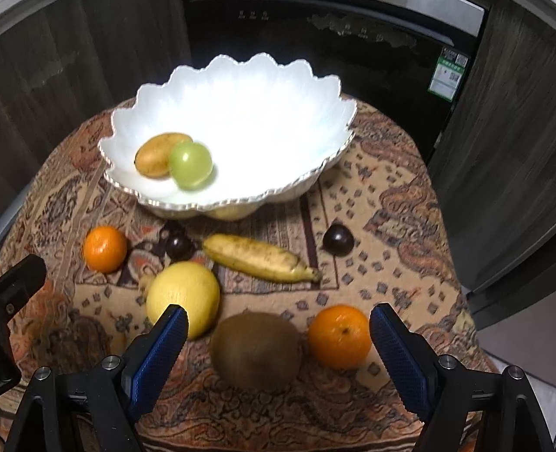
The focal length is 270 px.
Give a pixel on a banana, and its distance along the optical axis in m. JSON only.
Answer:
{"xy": [257, 258], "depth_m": 0.210}

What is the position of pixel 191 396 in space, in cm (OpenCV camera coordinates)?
(-6.6, 12.9, 16.6)

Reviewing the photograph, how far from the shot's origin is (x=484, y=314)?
1.727 feet

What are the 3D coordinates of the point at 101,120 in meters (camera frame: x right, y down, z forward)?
(-0.318, -0.194, 0.381)

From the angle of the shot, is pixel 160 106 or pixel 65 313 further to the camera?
pixel 160 106

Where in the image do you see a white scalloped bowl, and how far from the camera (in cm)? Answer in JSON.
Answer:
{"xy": [274, 125], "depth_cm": 32.7}

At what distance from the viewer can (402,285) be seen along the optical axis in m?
0.22

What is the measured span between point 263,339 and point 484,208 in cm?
51.6

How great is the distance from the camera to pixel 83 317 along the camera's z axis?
196mm

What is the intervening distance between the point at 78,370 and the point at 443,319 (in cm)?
33.5

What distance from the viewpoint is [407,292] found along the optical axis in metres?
0.21

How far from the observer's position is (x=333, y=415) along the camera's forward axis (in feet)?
0.52

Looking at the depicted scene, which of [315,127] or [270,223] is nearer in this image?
[270,223]

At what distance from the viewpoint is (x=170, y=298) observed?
16.5 cm

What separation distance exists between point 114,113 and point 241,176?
0.601ft

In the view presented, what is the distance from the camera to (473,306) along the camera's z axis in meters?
0.60

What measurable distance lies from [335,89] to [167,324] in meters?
0.30

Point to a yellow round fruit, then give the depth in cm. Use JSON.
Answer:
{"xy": [188, 295], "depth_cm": 16.8}

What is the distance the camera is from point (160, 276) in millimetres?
177

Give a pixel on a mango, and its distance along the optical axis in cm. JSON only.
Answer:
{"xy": [159, 153], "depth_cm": 25.9}

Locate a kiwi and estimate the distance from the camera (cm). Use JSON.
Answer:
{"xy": [257, 349], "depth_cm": 15.4}

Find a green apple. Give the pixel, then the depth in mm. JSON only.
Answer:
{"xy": [191, 164], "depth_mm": 243}
